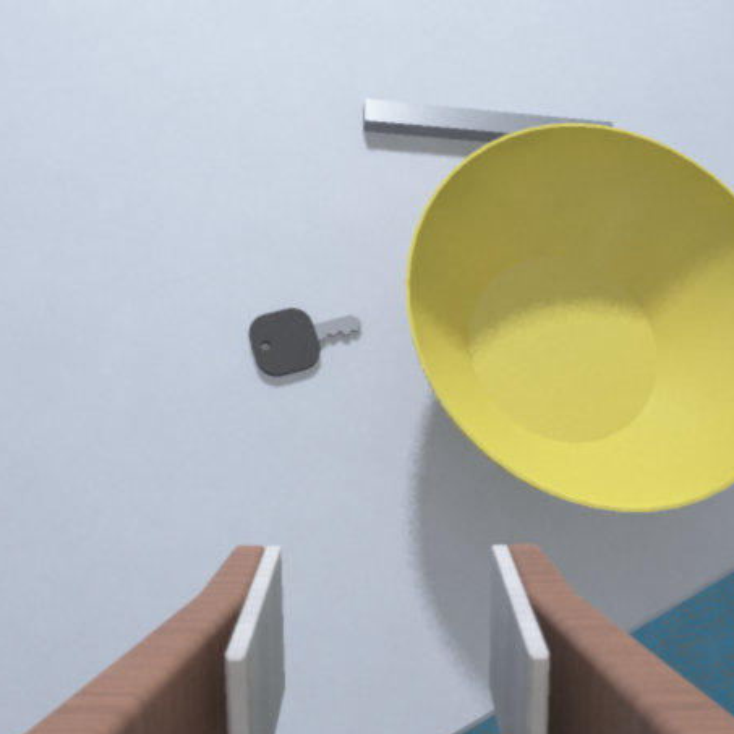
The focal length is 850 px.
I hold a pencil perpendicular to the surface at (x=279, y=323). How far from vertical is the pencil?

0 deg

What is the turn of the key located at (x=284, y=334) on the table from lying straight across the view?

19 deg

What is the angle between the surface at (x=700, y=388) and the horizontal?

46 deg

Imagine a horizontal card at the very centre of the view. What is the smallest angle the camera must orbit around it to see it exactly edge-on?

69 deg

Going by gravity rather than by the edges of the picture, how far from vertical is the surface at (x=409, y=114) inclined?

90 deg

